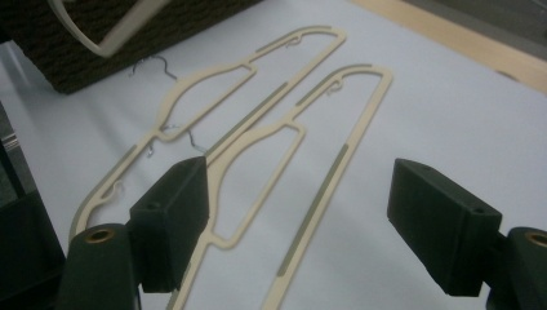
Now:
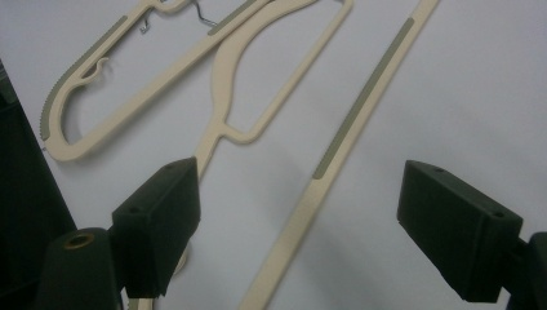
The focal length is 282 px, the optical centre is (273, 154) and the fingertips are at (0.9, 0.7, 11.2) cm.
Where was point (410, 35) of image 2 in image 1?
[347, 156]
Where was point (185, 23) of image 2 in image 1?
[180, 149]
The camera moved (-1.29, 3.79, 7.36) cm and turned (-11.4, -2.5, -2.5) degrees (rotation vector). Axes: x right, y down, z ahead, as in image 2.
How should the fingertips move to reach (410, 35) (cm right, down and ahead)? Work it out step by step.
Same point in image 1: (347, 156)
Lens distortion: small
Without the rotation = (347, 156) rotated by (11.4, 2.5, 2.5) degrees = (363, 103)
Shift in y = 103 − 35 = 68 px
Pixels from centre = 103 − 154 = -51 px
Depth = (focal length × move down − pixels from centre × move ahead) / shift = (282 × 3.79 − (-51) × 7.36) / 68 = (1068.78 − (-375.36)) / 68 = 1444.14 / 68 = 21.2 cm
Right of the camera ≈ 10.5 cm
Down from the camera ≈ -9.1 cm
From the fingertips = (right, down, depth) − fingertips = (10.5, -9.1, 21.2) − (0.9, 0.7, 11.2) = (9.6, -9.8, 10.0) cm
Between the fingers? no
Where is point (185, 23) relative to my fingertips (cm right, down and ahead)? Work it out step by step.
Same point in image 1: (180, 149)
Lens distortion: small
Without the rotation = (180, 149) rotated by (11.4, 2.5, 2.5) degrees = (193, 88)
Shift in y = 88 − 23 = 65 px
Pixels from centre = 88 − 154 = -66 px
Depth = (focal length × move down − pixels from centre × move ahead) / shift = (282 × 3.79 − (-66) × 7.36) / 65 = (1068.78 − (-485.76)) / 65 = 1554.54 / 65 = 23.9 cm
Right of the camera ≈ -7.6 cm
Down from the camera ≈ -11.3 cm
From the fingertips = (right, down, depth) − fingertips = (-7.6, -11.3, 23.9) − (0.9, 0.7, 11.2) = (-8.5, -12.0, 12.7) cm
Between the fingers? no
